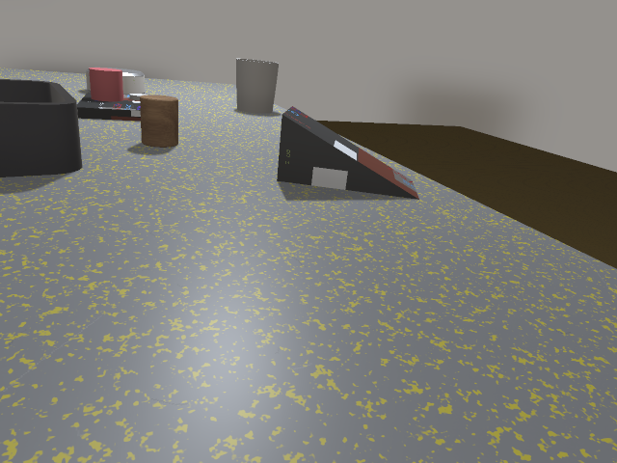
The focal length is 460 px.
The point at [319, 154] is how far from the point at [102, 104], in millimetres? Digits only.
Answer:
326
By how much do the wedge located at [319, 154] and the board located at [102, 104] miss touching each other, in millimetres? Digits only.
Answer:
215
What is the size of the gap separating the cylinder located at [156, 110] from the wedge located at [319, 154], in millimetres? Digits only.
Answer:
112
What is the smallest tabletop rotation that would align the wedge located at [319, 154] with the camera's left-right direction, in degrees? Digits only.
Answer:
6
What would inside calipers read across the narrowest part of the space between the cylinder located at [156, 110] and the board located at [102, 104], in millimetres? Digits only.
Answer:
98
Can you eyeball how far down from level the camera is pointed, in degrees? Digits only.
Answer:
22
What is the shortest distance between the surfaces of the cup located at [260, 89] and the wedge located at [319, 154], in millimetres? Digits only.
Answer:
294
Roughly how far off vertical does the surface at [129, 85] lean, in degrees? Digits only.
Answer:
0
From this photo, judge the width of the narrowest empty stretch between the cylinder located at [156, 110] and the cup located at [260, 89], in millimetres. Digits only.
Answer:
244
